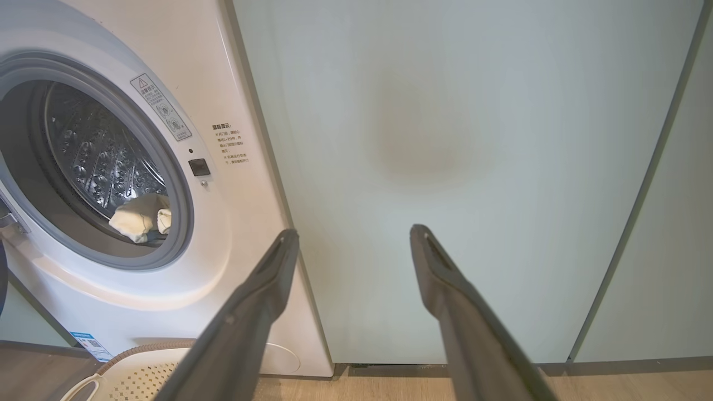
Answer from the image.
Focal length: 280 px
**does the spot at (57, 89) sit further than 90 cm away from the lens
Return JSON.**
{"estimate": false}

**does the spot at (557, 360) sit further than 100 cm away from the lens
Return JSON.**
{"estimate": false}

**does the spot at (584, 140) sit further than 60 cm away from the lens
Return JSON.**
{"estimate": false}

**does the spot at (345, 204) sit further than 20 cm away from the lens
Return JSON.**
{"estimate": true}

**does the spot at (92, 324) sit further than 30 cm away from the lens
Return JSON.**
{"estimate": true}

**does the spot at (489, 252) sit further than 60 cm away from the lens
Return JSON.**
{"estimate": false}

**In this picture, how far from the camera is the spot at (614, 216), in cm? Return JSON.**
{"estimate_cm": 32.2}

